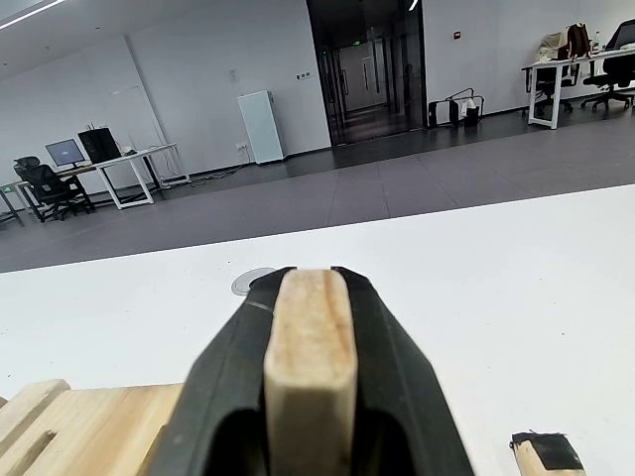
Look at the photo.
real distance the crossbar seen at column 309, row 368 to point column 180, row 287 = 346 millimetres
point column 16, row 355 range from camera = 306 millimetres
point column 65, row 443 to point column 70, row 347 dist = 165 millimetres
